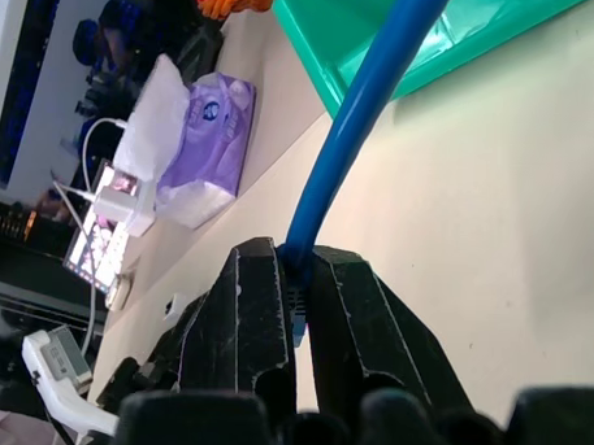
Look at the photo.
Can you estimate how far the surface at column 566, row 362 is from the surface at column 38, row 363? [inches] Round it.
Approximately 10 in
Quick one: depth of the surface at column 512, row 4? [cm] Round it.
Approximately 19 cm
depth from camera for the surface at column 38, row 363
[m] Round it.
Approximately 0.28 m
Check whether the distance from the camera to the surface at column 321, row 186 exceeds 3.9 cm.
Yes
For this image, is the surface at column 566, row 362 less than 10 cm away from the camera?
No
